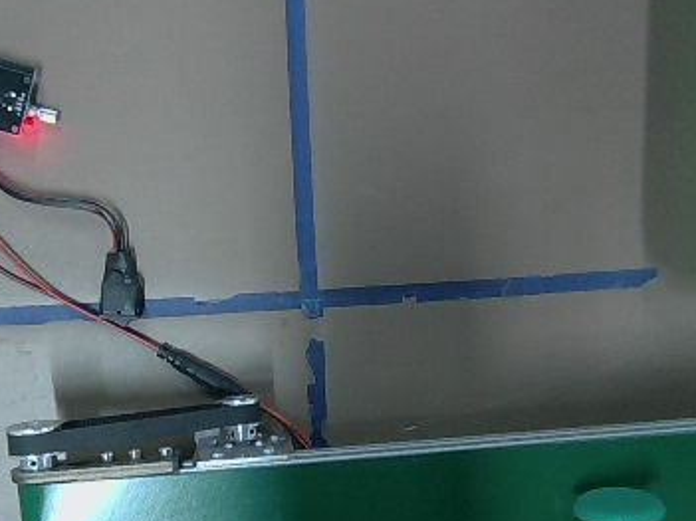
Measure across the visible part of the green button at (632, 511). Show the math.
Real size ≈ 4.1 cm
Opposite edges: (574, 511), (665, 511)
Size in the image = 665 − 574 = 91 px
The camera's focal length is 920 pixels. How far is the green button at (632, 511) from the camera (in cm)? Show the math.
Depth = focal length × real size ÷ size in the image = 920 × 4.1 ÷ 91 = 41.5 cm
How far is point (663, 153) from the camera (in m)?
0.484
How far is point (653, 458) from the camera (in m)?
0.431
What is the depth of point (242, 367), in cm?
50.4
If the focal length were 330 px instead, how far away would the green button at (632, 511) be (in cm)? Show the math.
Depth = focal length × real size ÷ size in the image = 330 × 4.1 ÷ 91 = 14.9 cm
